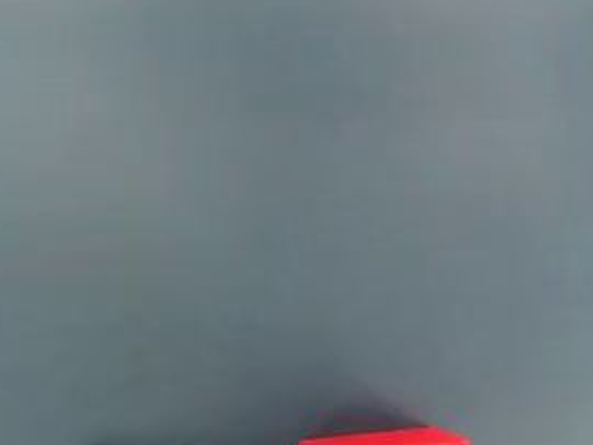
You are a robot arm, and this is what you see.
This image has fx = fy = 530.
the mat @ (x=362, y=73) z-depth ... 15.1cm
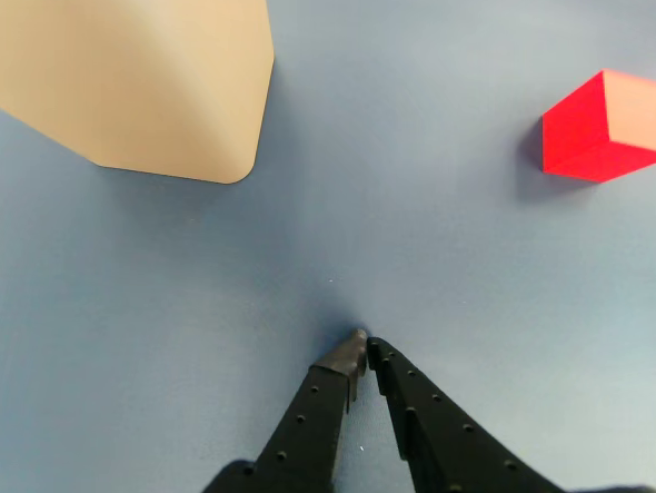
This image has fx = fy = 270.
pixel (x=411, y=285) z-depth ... 14.1cm
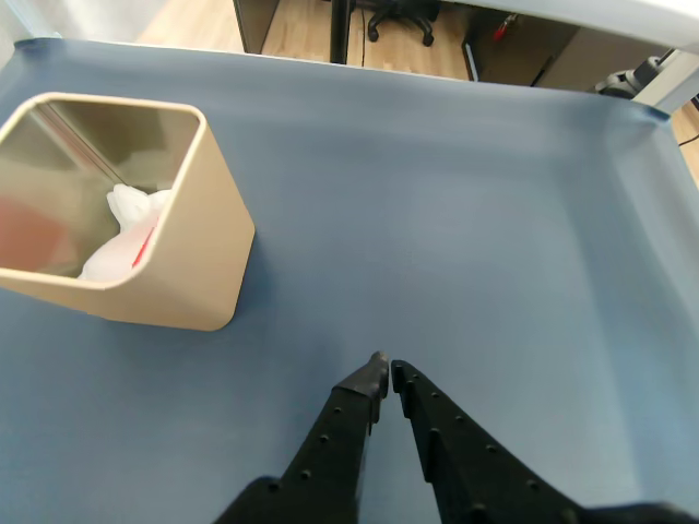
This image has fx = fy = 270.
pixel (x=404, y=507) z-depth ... 16.6cm
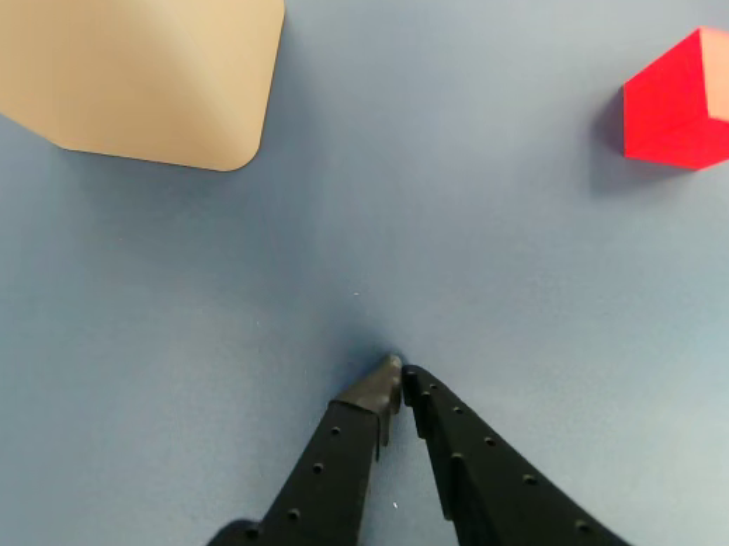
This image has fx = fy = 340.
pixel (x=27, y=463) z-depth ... 12.1cm
